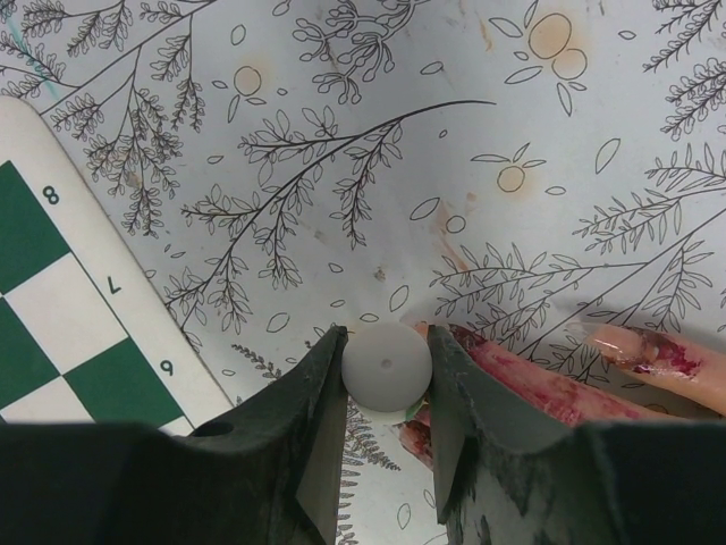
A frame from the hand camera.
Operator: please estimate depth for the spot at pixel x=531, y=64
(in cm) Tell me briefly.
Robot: Measured from the camera, the spot at pixel x=531, y=64 is 14.4 cm away.
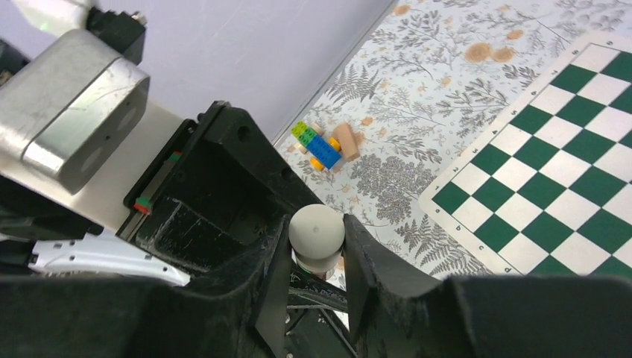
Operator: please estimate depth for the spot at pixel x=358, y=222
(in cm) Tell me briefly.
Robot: Measured from the camera, the spot at pixel x=358, y=222 is 13.1 cm away.
